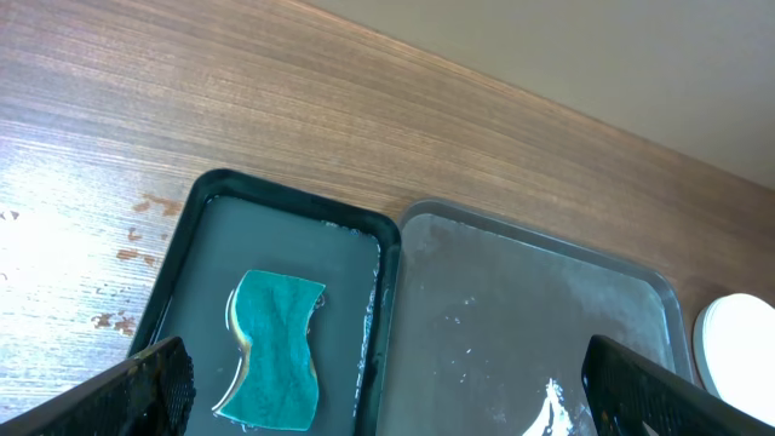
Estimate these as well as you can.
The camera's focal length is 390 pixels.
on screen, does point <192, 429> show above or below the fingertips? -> below
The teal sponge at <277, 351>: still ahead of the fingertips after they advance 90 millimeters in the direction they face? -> yep
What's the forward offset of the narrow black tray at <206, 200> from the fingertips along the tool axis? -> 25.0 centimeters
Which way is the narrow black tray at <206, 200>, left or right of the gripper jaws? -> left
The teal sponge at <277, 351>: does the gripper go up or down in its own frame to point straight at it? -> down
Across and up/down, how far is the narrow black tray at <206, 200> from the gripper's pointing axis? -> left: 16.2 centimeters, down: 6.7 centimeters
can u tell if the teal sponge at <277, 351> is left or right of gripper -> left
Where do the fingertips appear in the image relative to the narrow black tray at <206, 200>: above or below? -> below
